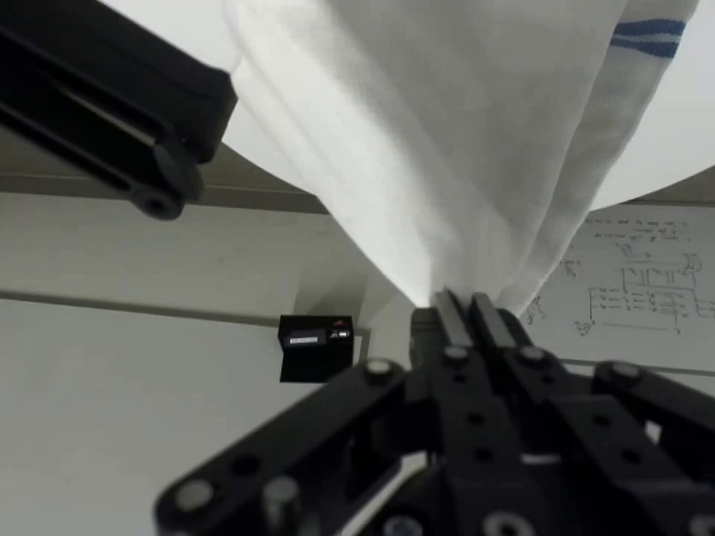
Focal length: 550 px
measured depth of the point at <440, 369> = 12.4 centimeters
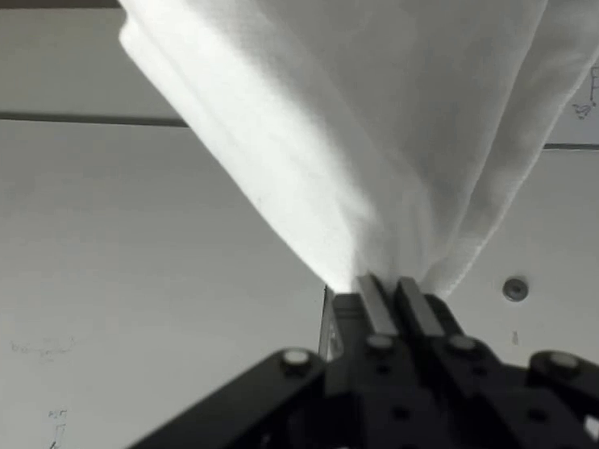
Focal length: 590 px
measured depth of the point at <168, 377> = 141.1 centimeters
